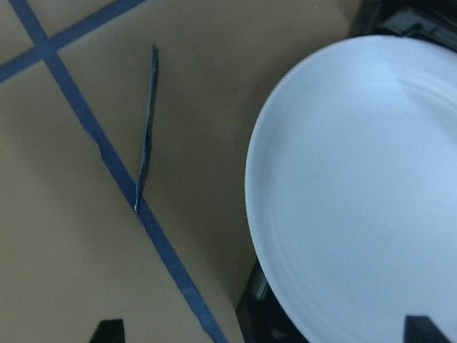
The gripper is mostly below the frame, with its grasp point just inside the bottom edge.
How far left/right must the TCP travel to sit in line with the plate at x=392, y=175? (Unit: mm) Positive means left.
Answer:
-92
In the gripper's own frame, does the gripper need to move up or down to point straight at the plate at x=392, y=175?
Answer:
up
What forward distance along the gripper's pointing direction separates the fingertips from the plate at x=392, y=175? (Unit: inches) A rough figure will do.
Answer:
5
